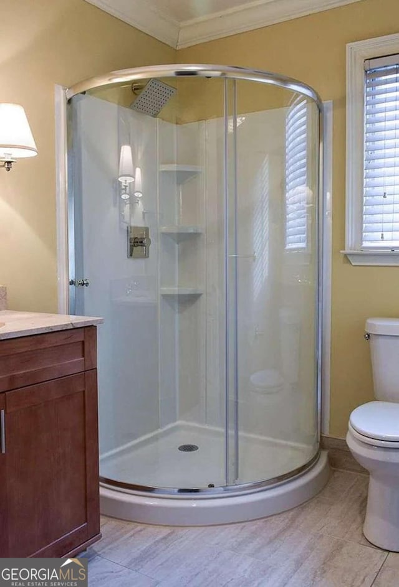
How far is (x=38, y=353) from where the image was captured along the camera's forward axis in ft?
5.35

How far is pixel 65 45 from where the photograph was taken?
2361 millimetres

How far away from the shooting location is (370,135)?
2.53 meters

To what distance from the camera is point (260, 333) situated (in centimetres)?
254

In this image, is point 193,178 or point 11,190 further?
point 193,178

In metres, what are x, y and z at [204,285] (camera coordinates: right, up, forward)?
(0.02, 0.04, 2.65)

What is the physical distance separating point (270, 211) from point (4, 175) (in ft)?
3.88

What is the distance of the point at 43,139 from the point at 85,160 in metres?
0.22

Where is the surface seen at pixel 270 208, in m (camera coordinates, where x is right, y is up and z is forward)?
(0.33, 0.40, 2.46)

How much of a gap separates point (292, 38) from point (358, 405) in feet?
6.34

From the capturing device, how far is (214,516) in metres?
2.10

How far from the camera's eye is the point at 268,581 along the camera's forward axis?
1756 mm

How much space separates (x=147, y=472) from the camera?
234 centimetres

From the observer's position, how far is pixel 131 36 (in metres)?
2.77

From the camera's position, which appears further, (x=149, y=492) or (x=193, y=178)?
(x=193, y=178)

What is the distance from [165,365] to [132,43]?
173 cm

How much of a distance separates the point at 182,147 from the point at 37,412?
1.55 metres

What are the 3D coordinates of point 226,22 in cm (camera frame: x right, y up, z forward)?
(15, 151, 289)

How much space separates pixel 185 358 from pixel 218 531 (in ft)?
3.08

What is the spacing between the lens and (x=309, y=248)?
2.55 meters

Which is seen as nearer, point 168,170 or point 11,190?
point 11,190
